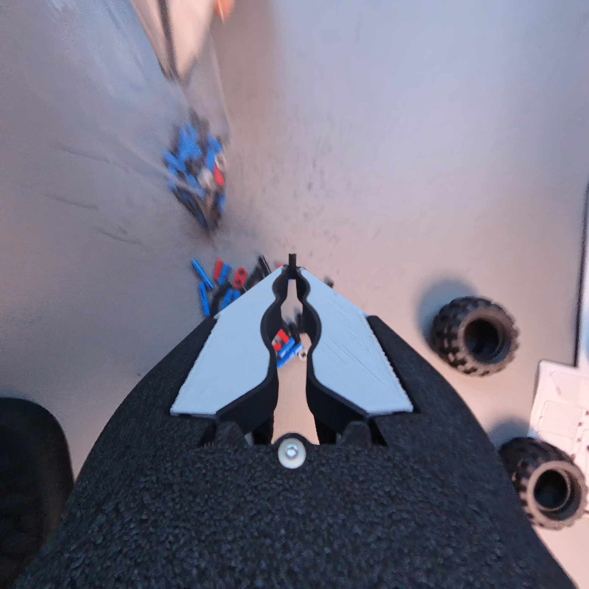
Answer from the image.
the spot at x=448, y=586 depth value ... 0.037 metres
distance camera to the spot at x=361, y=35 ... 0.198 metres
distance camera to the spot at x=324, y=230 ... 0.191 metres
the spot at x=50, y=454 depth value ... 0.161 metres
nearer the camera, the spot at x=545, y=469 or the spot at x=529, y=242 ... the spot at x=545, y=469
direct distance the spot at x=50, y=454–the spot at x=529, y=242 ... 0.380 metres
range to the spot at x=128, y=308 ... 0.181 metres
